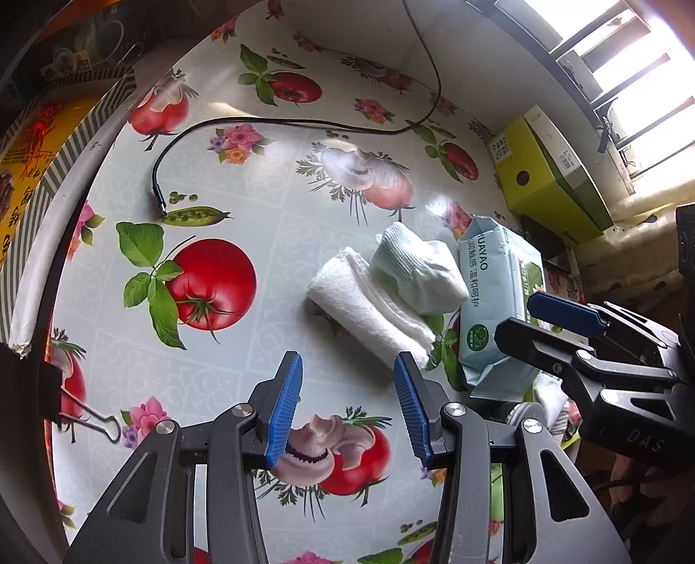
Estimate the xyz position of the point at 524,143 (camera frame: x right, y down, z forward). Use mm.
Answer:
(280, -232, 301)

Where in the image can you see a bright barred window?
(626, 65)

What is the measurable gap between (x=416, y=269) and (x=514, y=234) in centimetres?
13.7

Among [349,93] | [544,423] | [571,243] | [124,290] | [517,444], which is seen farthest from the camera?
[571,243]

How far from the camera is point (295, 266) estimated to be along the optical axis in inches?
7.90

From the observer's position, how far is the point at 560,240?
39.2 centimetres

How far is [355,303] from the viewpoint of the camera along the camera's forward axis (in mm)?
185

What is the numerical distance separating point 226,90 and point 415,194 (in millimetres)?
242

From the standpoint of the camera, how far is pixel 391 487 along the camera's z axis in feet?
0.595

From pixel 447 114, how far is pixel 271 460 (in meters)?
0.500

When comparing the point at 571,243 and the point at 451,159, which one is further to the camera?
the point at 571,243

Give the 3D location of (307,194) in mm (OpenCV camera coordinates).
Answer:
(-33, -84, 219)

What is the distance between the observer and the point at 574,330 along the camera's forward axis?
0.418ft

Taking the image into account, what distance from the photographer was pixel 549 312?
0.465 feet

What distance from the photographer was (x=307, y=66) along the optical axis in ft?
0.877

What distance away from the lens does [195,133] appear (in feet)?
0.622

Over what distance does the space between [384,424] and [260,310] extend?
13.2 cm

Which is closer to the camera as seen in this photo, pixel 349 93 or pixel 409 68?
pixel 349 93
